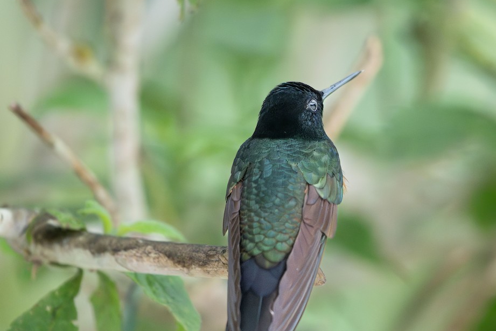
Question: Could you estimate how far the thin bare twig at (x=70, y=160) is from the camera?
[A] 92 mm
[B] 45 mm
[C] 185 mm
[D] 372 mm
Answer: [D] 372 mm

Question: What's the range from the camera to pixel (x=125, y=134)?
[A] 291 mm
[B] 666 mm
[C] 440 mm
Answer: [C] 440 mm

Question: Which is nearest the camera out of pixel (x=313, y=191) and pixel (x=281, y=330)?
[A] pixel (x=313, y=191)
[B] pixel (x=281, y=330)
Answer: [B] pixel (x=281, y=330)

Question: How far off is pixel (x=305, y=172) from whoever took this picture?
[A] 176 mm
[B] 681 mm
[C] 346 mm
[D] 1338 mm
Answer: [C] 346 mm

